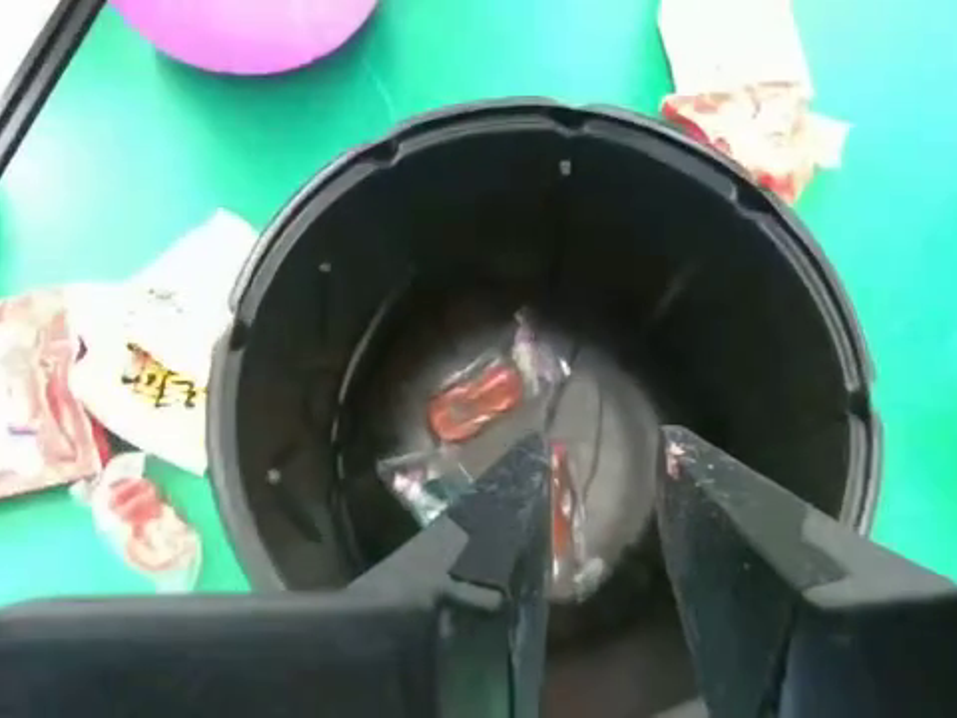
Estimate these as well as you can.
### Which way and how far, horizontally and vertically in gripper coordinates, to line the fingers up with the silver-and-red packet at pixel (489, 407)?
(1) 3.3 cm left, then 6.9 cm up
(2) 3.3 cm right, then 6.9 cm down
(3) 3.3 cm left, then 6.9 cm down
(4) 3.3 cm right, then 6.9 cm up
3

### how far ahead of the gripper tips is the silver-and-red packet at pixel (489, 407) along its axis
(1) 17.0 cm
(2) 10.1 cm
1

